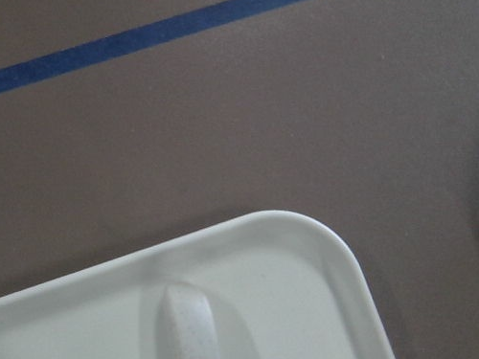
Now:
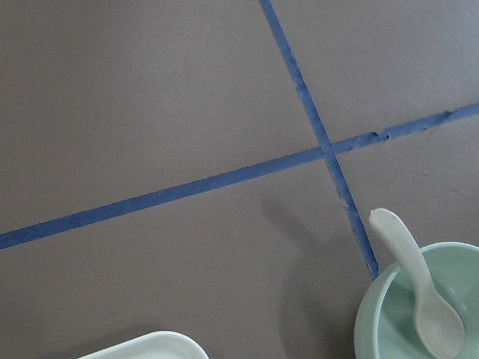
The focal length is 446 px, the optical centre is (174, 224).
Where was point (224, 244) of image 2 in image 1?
[366, 77]
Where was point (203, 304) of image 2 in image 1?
[335, 174]
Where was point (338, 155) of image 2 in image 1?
out of view
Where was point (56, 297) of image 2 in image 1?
[93, 164]
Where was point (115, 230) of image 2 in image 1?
[183, 59]
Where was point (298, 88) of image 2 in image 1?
out of view
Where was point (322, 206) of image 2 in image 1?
out of view
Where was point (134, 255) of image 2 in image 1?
[216, 97]
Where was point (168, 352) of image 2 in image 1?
[279, 250]
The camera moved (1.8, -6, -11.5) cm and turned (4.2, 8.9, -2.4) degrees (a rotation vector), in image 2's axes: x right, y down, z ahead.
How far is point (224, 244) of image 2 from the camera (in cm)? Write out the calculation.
Match in image 1: (366, 77)
Lens distortion: small
With the camera's turn undone = (366, 77) rotated by (-4.2, -8.9, 2.4) degrees = (290, 125)
Disparity in y = 125 - 244 = -119 px
Pixels from centre = 125 - 224 = -99 px
Depth = (focal length · move down - pixels from centre · move ahead) / disparity = (446 · (-6) - (-99) · (-11.5)) / (-119) = (-2676 - 1138.5) / (-119) = -3814.5 / (-119) = 32.1 cm
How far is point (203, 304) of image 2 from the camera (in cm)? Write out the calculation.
Match in image 1: (335, 174)
Lens distortion: small
With the camera's turn undone = (335, 174) rotated by (-4.2, -8.9, 2.4) degrees = (261, 213)
Disparity in y = 213 - 304 = -91 px
Pixels from centre = 213 - 224 = -11 px
Depth = (focal length · move down - pixels from centre · move ahead) / disparity = (446 · (-6) - (-11) · (-11.5)) / (-91) = (-2676 - 126.5) / (-91) = -2802.5 / (-91) = 30.8 cm
